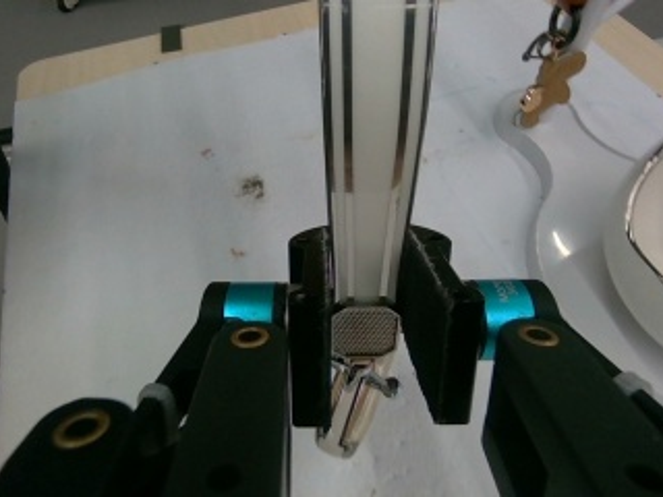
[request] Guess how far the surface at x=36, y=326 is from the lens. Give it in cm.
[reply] About 26 centimetres.
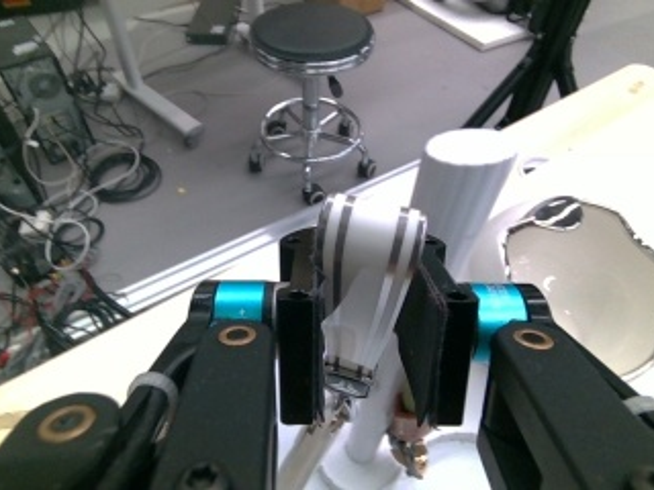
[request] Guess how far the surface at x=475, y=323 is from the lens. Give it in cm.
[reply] About 8 centimetres.
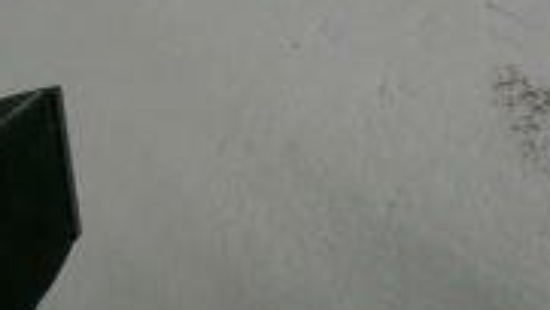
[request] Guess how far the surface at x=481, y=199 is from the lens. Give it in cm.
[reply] About 15 centimetres.
